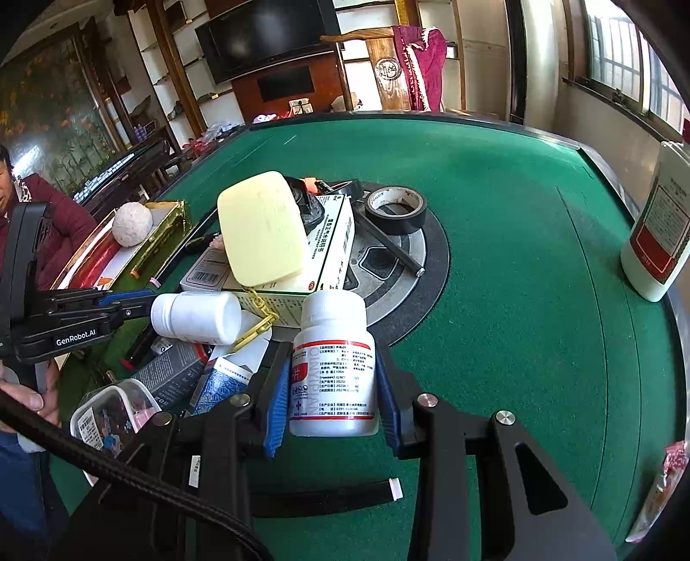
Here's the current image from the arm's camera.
The real width of the white bottle at (334,353) is roughly 31 millimeters.
Of the fluffy white ball and the tape roll at (396,225), the shallower in depth is the tape roll.
